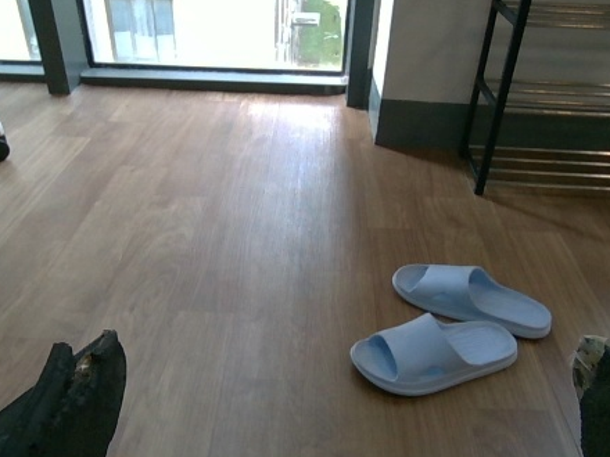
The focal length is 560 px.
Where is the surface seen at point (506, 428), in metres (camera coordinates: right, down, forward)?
(0.254, 0.252, 0.694)

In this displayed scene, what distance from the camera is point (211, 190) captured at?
3.884 feet

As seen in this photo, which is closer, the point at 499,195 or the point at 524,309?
the point at 524,309

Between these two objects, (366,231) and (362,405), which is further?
(366,231)

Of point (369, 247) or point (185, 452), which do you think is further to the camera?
point (369, 247)

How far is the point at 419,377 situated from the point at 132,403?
0.374m

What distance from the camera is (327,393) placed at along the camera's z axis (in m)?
0.732

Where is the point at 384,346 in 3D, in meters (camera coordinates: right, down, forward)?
(0.108, 0.161, 0.753)

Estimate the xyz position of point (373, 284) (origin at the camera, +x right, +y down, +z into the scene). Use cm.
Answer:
(11.4, 9.4, 92.3)

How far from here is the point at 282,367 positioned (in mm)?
767

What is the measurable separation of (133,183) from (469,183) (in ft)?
2.428

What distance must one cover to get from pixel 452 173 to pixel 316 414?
2.443 ft

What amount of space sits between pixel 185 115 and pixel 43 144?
375 mm

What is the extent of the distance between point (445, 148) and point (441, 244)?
424 mm

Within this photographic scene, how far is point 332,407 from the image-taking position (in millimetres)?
714

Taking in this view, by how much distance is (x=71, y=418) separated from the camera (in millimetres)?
79

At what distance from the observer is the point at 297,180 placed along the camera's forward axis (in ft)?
4.038

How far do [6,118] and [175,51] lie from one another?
0.558 metres

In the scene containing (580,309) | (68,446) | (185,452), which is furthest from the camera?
(580,309)

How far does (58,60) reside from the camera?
5.283 ft

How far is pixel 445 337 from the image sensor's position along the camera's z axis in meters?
0.739

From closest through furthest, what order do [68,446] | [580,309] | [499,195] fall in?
[68,446] → [580,309] → [499,195]

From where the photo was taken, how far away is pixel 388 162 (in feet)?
4.307
